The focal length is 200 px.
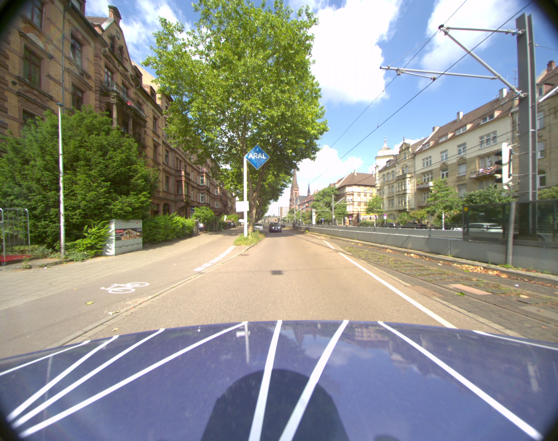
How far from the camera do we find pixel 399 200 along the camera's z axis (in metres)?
46.6

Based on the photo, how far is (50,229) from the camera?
7.10m

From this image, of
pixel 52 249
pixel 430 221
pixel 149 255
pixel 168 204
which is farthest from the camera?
pixel 430 221

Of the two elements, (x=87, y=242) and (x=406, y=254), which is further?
(x=406, y=254)

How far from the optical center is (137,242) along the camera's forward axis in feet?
32.6

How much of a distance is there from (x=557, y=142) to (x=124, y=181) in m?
41.8

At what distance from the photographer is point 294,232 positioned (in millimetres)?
32049

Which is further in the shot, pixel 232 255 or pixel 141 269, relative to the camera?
pixel 232 255

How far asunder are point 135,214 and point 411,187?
5033 cm

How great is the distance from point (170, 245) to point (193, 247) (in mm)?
2154

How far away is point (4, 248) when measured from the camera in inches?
263

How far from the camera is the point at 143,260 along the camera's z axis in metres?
8.38

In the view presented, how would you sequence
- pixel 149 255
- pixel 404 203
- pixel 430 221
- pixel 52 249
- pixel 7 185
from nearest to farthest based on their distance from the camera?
pixel 7 185 → pixel 52 249 → pixel 149 255 → pixel 430 221 → pixel 404 203

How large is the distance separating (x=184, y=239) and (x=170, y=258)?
948 cm

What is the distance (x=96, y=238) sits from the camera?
785cm

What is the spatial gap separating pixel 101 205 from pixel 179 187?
26071mm

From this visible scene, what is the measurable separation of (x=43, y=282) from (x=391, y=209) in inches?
2261

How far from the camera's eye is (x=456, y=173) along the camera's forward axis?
111 feet

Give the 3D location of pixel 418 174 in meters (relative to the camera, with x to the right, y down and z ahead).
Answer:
(29.59, -10.39, 41.91)

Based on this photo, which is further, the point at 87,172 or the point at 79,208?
the point at 87,172

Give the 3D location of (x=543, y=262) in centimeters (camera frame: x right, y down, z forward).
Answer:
(660, 99, 490)

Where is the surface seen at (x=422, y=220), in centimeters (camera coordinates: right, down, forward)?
(2978, -50, 4096)

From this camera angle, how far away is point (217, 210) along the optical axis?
57.5 m
